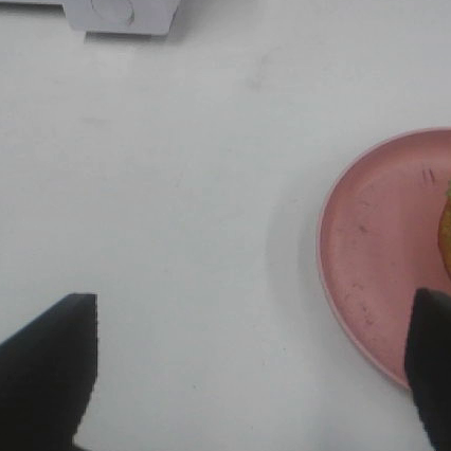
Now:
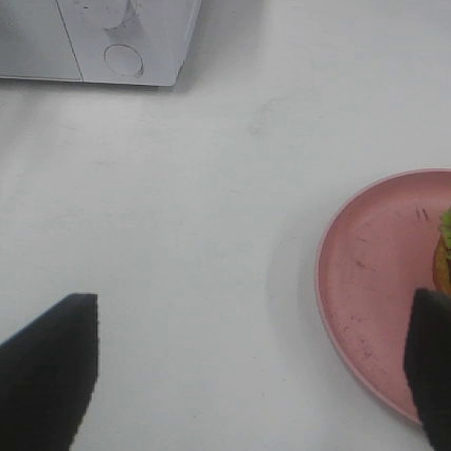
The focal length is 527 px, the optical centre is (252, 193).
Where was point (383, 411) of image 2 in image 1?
[383, 379]
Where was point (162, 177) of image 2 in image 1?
[156, 134]
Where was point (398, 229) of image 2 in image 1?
[403, 191]
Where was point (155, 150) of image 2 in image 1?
[148, 106]
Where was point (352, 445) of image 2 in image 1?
[351, 413]
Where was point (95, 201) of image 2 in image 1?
[87, 160]
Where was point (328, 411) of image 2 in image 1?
[327, 379]
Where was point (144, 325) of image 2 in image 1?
[139, 291]
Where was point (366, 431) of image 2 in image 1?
[366, 399]
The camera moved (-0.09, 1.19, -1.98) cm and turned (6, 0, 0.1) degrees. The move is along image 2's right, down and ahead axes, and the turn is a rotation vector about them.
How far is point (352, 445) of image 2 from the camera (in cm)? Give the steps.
In image 1: (351, 413)
Lens distortion: small
Without the rotation = (351, 413) rotated by (-6, 0, -0.1) degrees = (357, 481)
Parallax in y = 481 − 445 = 36 px
Pixels from centre = 481 − 193 = 288 px
Depth = (focal length × move down − pixels from centre × move ahead) ÷ parallax = (527 × 1.19 − 288 × (-1.98)) ÷ 36 = (627.13 − (-570.24)) ÷ 36 = 1197.37 ÷ 36 = 33.3 cm
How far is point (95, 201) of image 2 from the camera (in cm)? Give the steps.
In image 1: (87, 160)
Lens distortion: small
Without the rotation = (87, 160) rotated by (-6, 0, -0.1) degrees = (87, 216)
Parallax in y = 216 − 201 = 15 px
Pixels from centre = 216 − 193 = 23 px
Depth = (focal length × move down − pixels from centre × move ahead) ÷ parallax = (527 × 1.19 − 23 × (-1.98)) ÷ 15 = (627.13 − (-45.54)) ÷ 15 = 672.67 ÷ 15 = 44.8 cm
